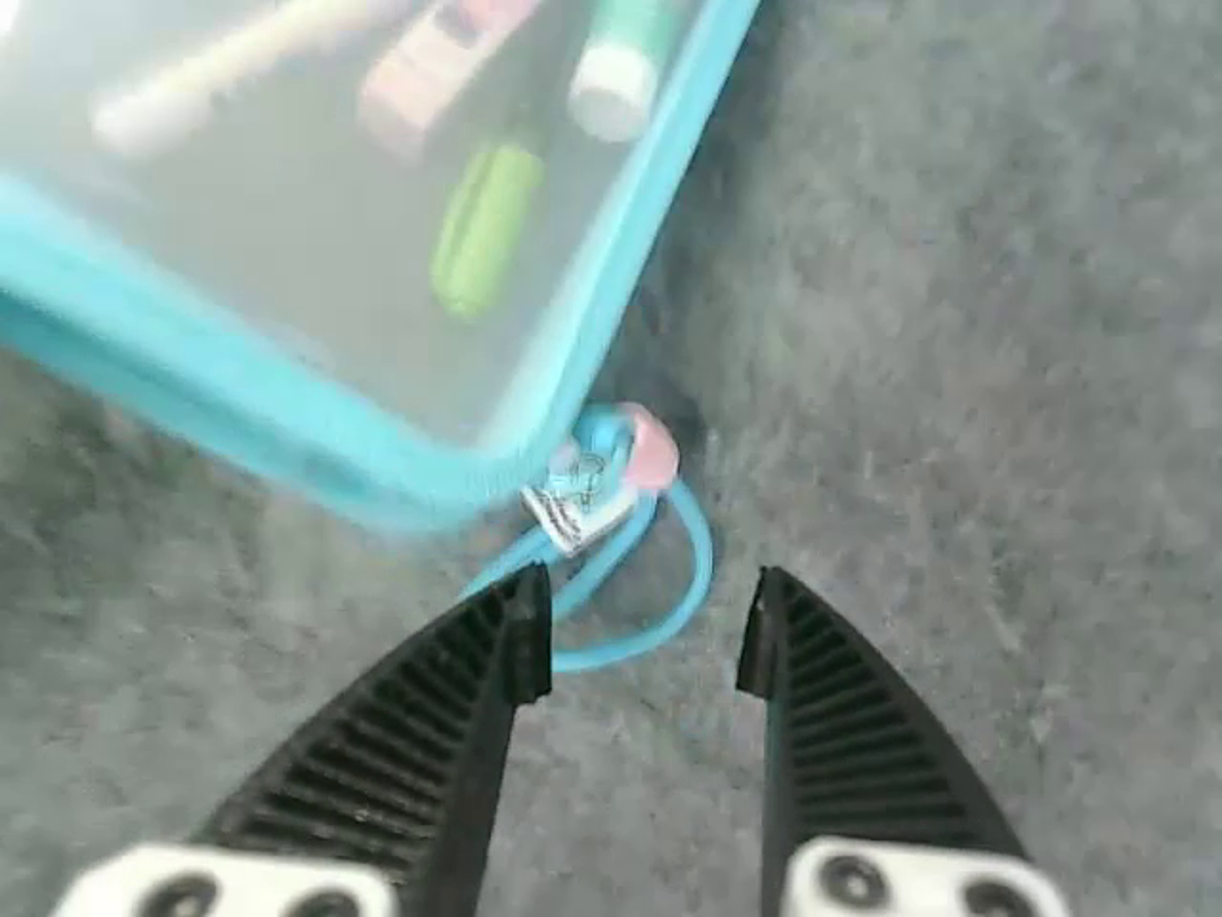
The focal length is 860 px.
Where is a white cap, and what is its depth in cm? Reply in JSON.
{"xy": [613, 90], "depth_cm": 20.4}
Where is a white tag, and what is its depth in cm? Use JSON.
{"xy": [575, 516], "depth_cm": 24.2}
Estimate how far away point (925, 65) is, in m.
0.258
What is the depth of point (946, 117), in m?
0.259
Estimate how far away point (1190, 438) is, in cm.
27.3
